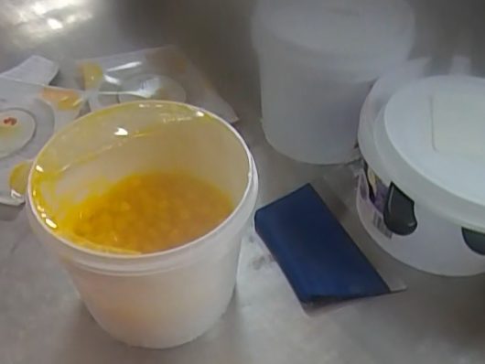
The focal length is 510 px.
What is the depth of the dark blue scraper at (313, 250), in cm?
61.0
